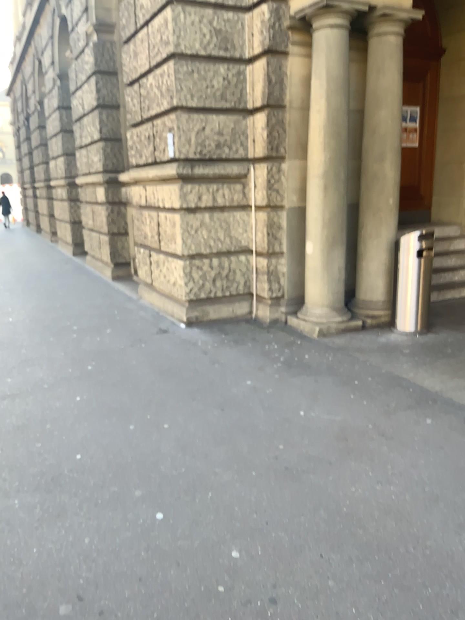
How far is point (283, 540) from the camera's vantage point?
7.59ft

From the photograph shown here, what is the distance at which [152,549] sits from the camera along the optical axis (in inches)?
88.9

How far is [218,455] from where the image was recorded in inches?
120

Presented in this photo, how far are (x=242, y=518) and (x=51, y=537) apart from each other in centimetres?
88

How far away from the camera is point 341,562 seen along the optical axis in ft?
7.15

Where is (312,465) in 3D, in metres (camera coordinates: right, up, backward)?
(0.46, -0.91, -2.93)

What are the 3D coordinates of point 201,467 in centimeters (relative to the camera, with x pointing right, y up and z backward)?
(-17, -92, -292)

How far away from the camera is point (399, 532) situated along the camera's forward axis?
7.70ft

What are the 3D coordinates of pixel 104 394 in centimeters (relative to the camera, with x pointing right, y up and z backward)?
(-97, -70, -396)

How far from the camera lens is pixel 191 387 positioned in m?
4.08

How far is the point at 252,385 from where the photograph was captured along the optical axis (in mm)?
4117

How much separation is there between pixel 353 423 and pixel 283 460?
67 cm

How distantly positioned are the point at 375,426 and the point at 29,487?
2110 mm

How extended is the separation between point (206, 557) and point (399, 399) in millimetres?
2078

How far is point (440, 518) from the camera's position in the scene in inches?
96.0

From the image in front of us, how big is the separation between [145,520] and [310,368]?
7.62ft

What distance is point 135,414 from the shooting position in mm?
3625
